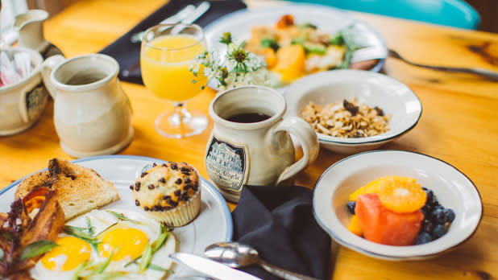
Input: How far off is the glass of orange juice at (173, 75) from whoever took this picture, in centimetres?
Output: Around 66.6 cm.
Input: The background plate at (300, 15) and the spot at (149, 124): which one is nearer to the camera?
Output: The spot at (149, 124) is in front.
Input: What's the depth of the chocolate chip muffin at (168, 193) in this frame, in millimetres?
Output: 544 mm.
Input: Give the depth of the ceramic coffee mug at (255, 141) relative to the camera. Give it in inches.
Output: I'd estimate 22.2 in.
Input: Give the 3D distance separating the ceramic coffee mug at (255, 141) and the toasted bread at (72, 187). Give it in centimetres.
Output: The distance is about 18.9 cm.
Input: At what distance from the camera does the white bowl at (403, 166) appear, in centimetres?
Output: It's about 58.6 cm away.
